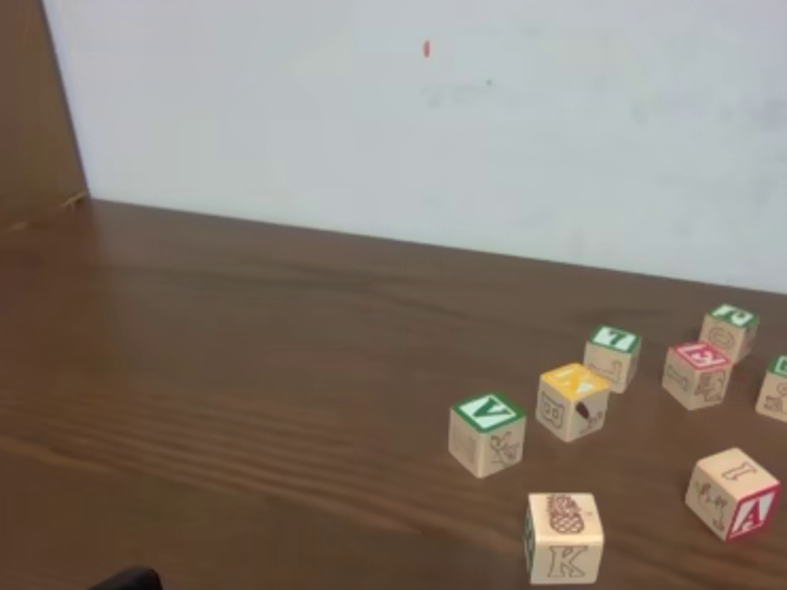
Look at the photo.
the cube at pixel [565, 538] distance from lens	29.4 cm
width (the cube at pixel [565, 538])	3.4 cm
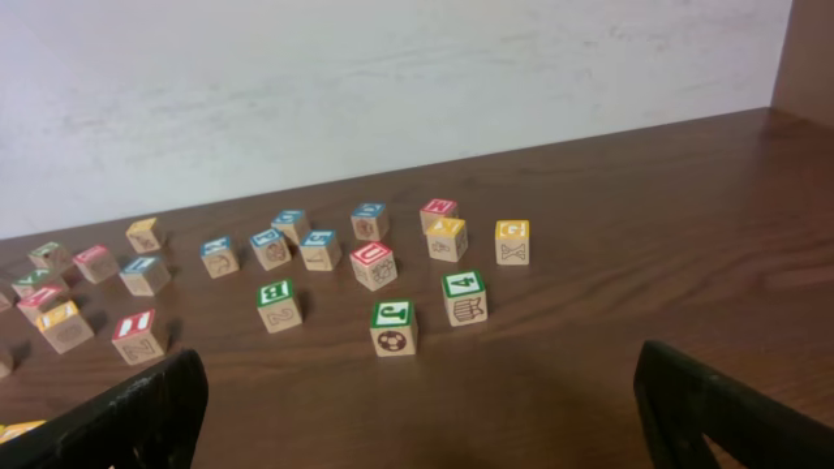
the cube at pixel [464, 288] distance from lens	32.4 cm
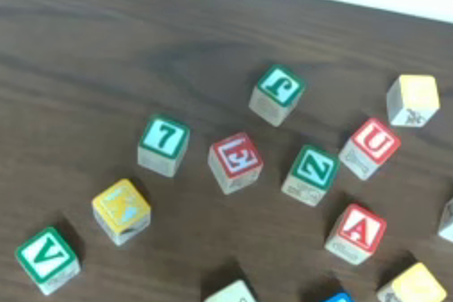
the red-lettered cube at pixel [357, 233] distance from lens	41.3 cm
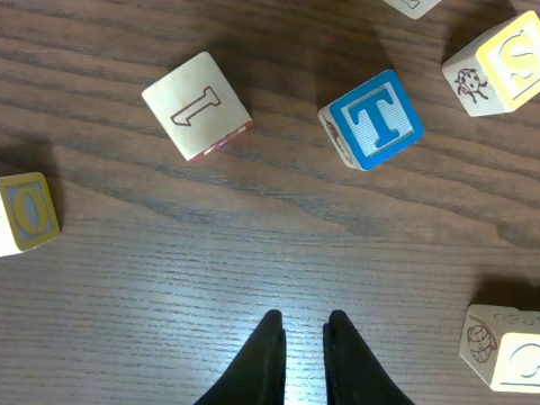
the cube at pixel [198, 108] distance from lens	13.6 cm
